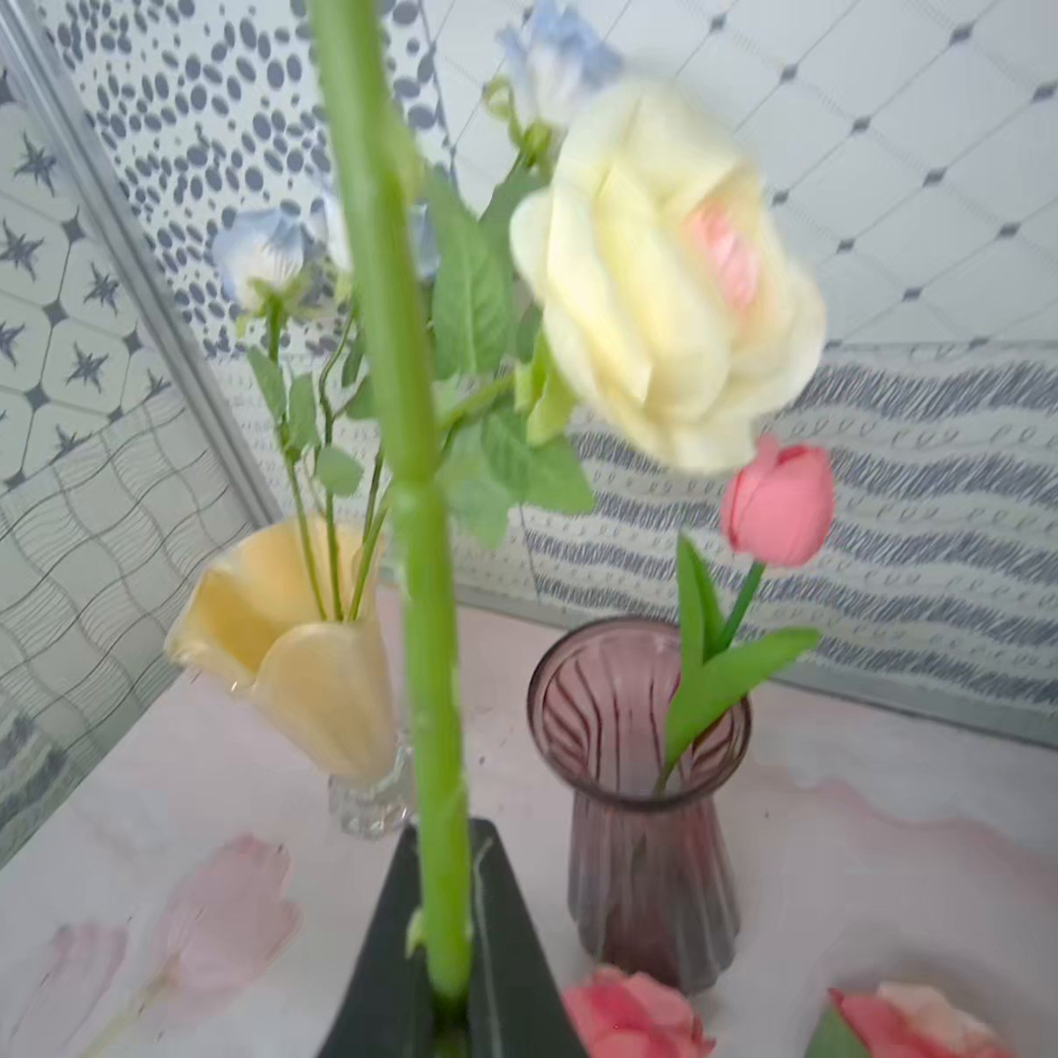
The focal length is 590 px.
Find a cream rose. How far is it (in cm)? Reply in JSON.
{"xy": [681, 306], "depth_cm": 15.1}
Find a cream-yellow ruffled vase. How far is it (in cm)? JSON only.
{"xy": [305, 666], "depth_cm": 35.4}
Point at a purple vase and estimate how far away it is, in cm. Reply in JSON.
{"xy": [652, 905], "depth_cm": 30.7}
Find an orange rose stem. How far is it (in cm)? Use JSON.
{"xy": [364, 119], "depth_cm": 4.3}
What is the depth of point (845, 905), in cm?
37.0
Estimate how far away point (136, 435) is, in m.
0.665
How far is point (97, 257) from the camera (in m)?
0.610
